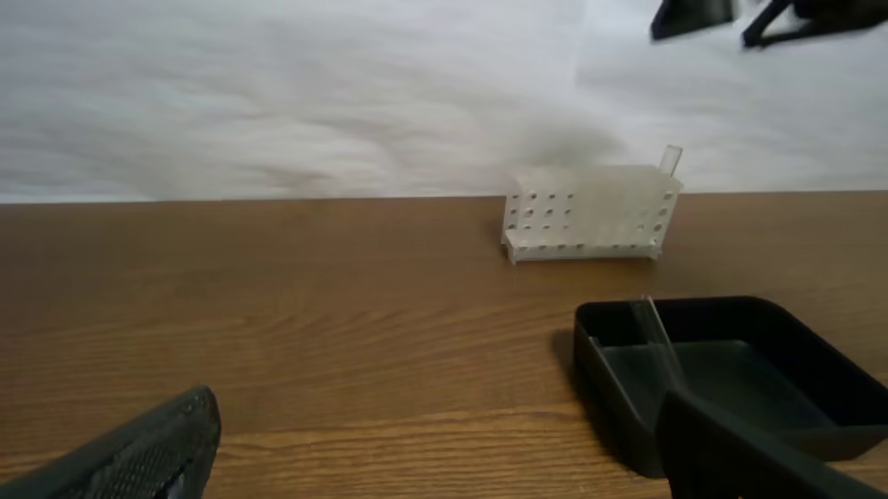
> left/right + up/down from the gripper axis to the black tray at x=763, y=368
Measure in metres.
0.258 metres to the right, then 0.177 metres down
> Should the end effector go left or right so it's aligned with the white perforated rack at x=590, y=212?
right
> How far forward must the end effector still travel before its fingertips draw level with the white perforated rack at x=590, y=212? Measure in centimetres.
roughly 39.1 centimetres
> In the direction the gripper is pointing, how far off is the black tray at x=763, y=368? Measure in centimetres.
roughly 23.2 centimetres
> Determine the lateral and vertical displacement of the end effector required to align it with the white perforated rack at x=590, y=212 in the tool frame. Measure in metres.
0.143 metres to the right, then 0.106 metres down
